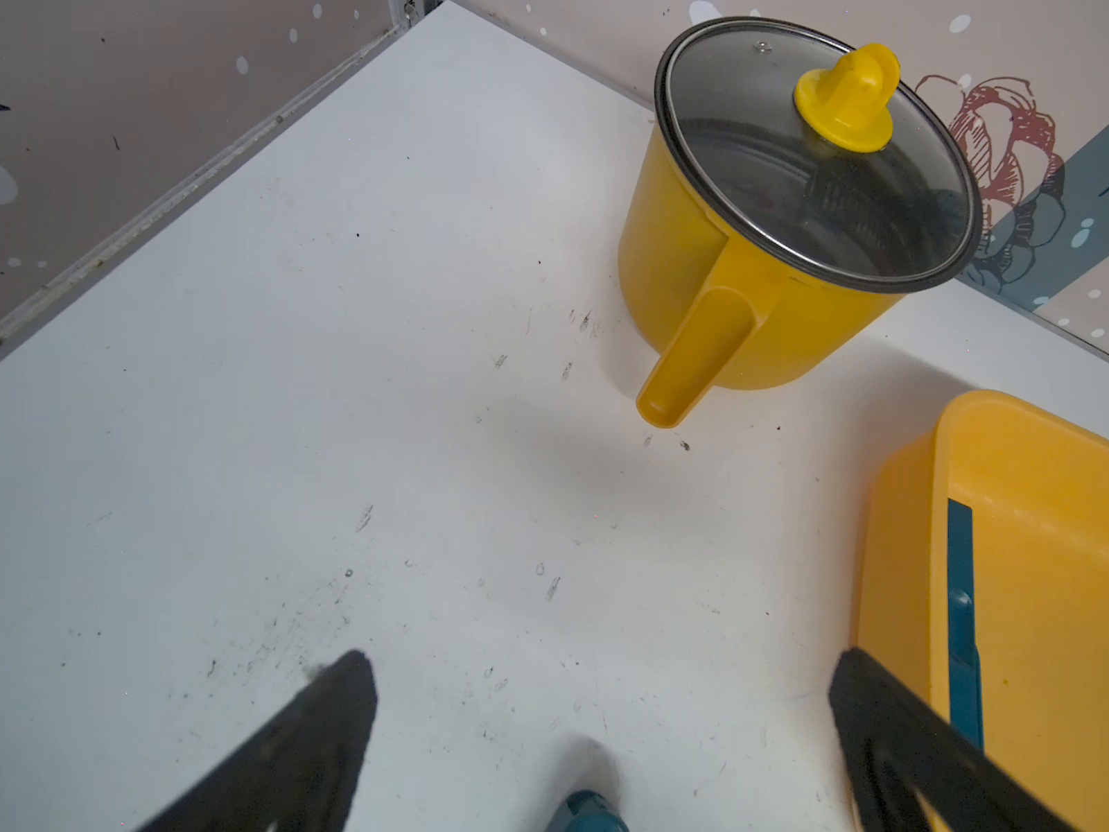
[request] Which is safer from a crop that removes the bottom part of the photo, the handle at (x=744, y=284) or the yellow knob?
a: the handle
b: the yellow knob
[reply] b
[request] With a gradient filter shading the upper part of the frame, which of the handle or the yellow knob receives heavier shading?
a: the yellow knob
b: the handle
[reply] a
